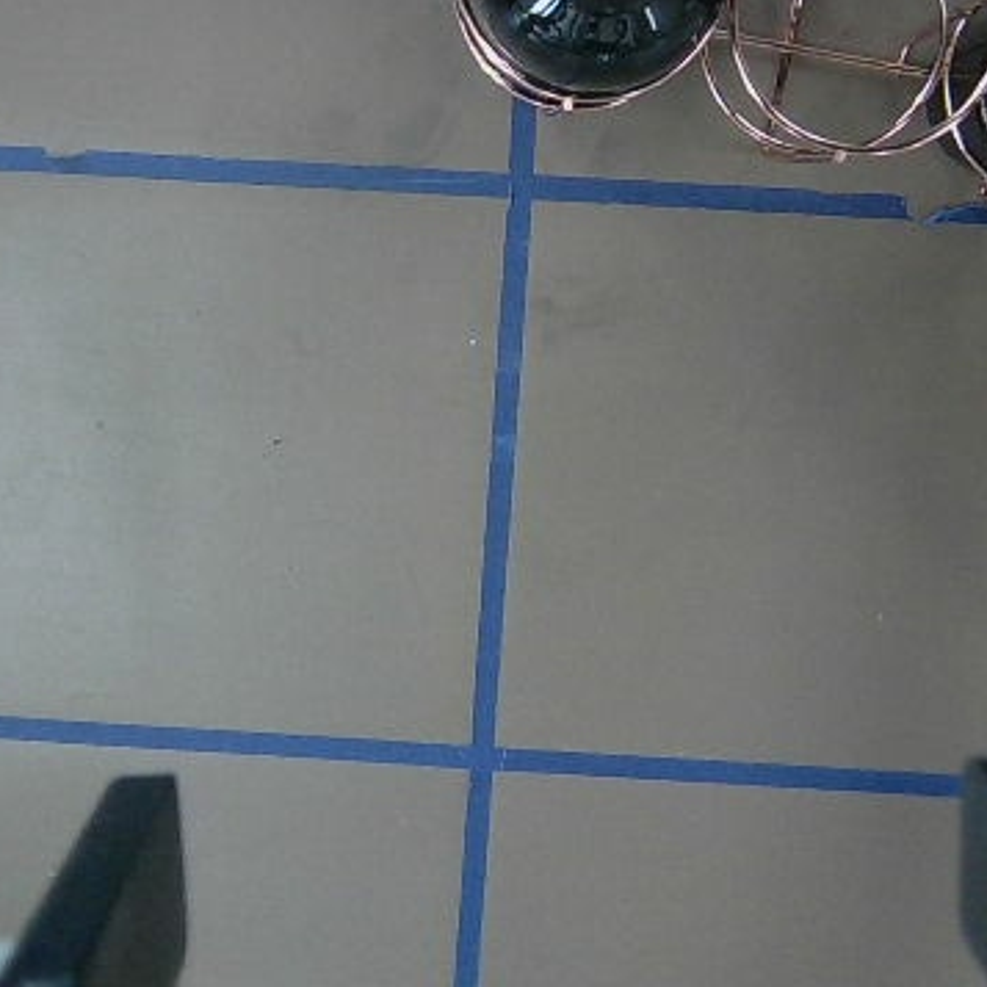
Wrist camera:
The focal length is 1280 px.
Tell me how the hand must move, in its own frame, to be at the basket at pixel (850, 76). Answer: The fingertips will meet the basket at pixel (850, 76) after a gripper-frame move of 0.14 metres to the right, 0.12 metres up and 0.35 metres forward.
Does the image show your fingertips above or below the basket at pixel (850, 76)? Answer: In the image, the fingertips are below the basket at pixel (850, 76).
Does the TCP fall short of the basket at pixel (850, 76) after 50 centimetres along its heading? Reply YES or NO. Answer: NO
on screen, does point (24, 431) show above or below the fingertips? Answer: In the picture, point (24, 431) is above the fingertips.
